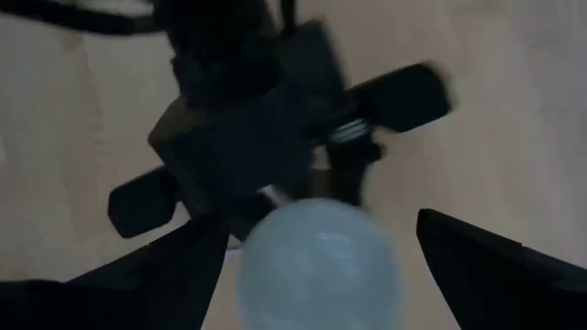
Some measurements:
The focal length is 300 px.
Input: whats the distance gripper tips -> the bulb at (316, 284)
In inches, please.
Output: 1.0 in
